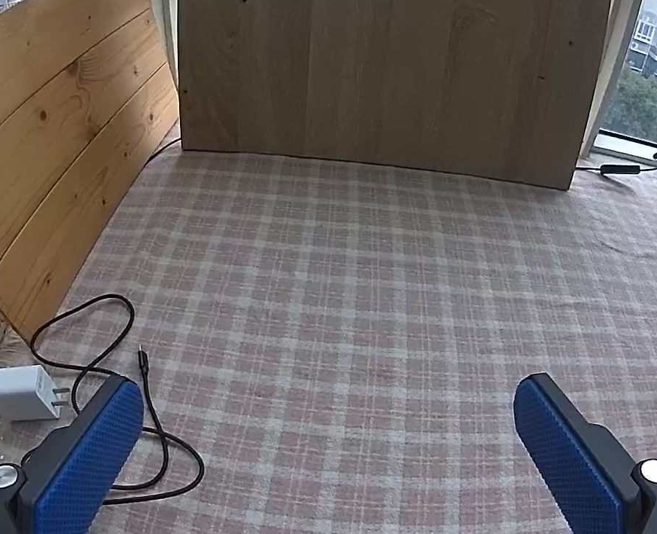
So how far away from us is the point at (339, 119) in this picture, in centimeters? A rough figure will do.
About 54 cm.
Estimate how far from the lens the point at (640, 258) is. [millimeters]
Around 478 mm.
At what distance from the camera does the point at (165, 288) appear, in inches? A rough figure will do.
Looks like 16 in.
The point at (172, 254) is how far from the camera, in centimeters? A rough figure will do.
Close to 45 cm.
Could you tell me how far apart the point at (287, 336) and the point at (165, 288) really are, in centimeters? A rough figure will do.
approx 13 cm
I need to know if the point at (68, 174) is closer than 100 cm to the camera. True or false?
True
